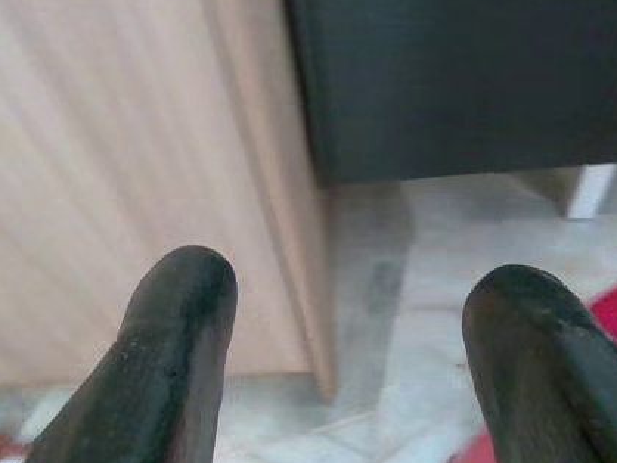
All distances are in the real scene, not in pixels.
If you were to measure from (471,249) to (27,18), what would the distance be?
2.309 ft

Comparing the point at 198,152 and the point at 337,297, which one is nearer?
the point at 198,152

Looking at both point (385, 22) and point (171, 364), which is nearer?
point (171, 364)

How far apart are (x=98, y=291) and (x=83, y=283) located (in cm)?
1.6

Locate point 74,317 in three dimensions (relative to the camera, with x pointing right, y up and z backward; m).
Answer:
(-0.237, -0.087, -0.607)

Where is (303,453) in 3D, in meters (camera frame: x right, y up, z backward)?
(-0.006, -0.277, -0.738)

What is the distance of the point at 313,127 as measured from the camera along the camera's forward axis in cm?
62.8

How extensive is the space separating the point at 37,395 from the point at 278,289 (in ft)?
1.571

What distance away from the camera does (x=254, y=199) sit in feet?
1.511

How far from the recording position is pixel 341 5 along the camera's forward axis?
20.56 inches

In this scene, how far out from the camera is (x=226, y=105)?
38.9cm

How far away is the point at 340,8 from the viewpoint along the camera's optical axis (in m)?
0.525

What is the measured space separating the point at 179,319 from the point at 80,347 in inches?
24.97

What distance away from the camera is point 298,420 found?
765 millimetres

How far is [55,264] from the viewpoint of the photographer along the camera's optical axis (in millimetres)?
532

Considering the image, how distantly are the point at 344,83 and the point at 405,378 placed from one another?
0.401 metres

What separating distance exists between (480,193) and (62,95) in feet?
2.381

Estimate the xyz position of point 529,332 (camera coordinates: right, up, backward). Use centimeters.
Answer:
(3.0, -1.4, -8.2)

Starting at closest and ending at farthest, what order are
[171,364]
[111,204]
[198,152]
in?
[171,364], [198,152], [111,204]

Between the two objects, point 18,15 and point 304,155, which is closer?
point 18,15

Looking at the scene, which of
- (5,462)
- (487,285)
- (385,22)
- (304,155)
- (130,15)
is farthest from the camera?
(5,462)

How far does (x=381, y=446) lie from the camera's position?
0.732 metres

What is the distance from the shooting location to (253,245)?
506 mm
